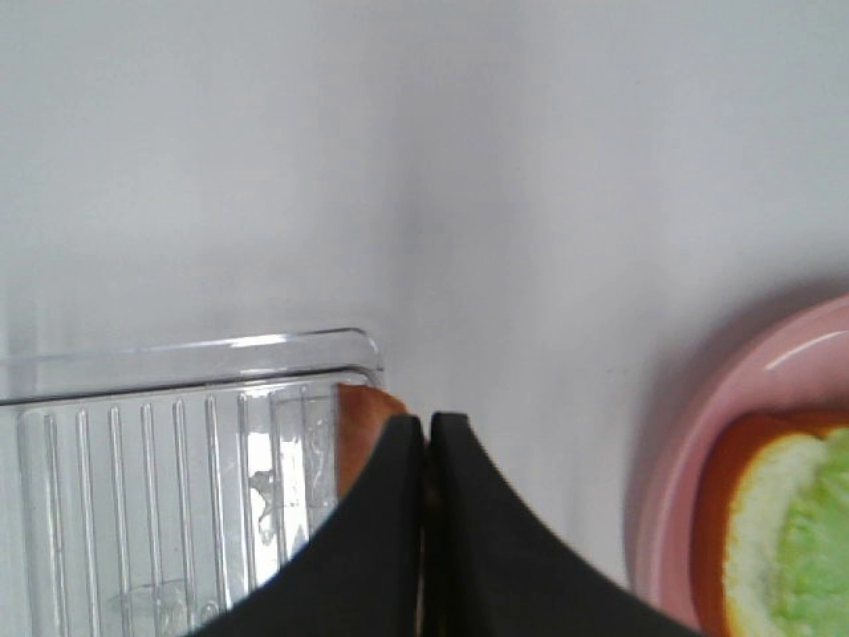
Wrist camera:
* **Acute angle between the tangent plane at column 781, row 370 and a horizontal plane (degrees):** 19
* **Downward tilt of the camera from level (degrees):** 83
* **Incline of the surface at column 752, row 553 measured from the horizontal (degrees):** 4
